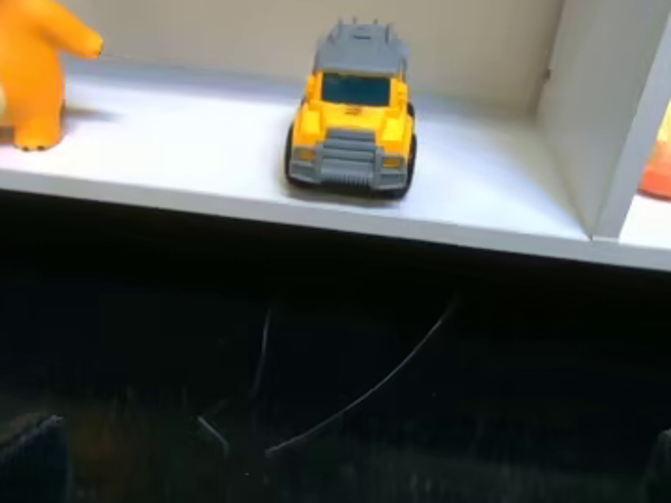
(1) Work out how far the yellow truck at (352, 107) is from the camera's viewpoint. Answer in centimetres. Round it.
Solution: About 28 cm
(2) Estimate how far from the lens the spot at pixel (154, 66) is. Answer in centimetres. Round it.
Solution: About 47 cm
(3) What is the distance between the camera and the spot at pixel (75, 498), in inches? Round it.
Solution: About 10 in
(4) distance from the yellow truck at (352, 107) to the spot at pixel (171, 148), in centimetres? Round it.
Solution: About 12 cm
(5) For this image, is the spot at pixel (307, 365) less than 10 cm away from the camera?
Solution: Nope
